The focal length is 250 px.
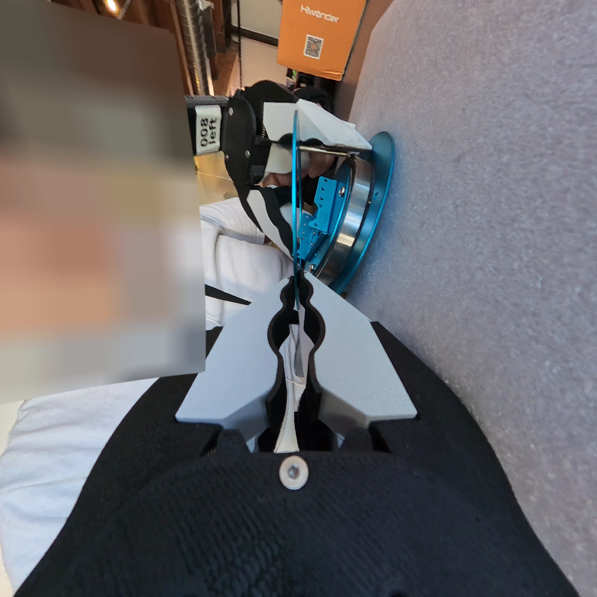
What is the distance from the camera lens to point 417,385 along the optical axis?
7.2 cm

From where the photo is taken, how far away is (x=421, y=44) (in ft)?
0.394

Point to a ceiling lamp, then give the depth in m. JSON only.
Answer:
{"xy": [111, 4], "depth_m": 3.007}

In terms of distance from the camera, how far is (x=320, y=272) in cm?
15.2

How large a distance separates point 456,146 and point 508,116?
0.018 meters

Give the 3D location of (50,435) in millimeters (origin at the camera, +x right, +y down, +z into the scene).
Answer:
(-268, 148, 271)

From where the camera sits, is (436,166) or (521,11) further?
(436,166)

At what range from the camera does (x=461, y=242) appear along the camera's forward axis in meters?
0.076

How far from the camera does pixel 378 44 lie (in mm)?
190

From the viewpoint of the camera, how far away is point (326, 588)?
0.037m

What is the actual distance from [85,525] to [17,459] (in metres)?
0.352

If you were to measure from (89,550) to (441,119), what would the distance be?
0.150 m

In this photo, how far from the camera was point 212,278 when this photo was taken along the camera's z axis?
0.369m

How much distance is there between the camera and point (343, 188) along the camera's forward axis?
0.469 ft

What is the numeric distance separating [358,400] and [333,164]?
0.262m

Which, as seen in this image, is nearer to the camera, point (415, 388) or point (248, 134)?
point (415, 388)

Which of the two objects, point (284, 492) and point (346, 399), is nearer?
point (284, 492)

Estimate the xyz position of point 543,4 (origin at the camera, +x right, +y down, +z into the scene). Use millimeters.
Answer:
(60, -72, 61)
